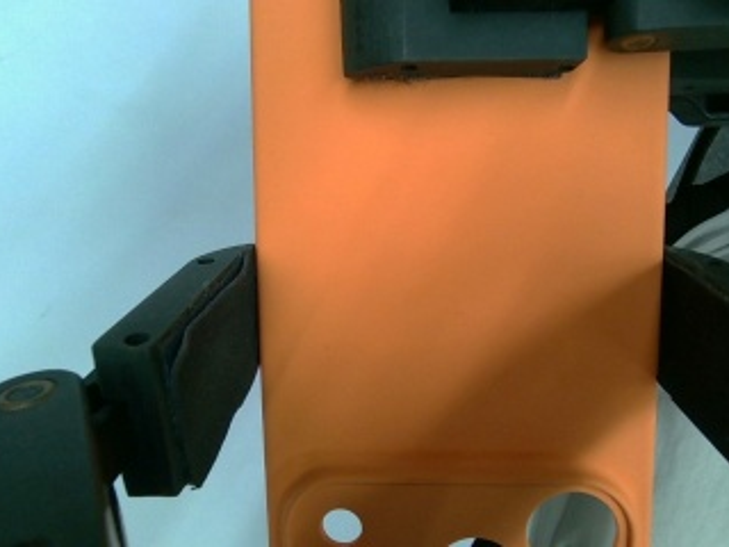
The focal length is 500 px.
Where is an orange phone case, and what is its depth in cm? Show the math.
Position in the image: (456, 297)
Edge pixels: (260, 273), (659, 273)
Size in pixels = 659 − 260 = 399 px
Physical size ≈ 6.9 cm
Depth = focal length × physical size ÷ size in pixels = 500 × 6.9 ÷ 399 = 8.6 cm
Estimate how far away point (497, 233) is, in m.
0.08
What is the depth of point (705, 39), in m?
0.08
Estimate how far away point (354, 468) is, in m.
0.09
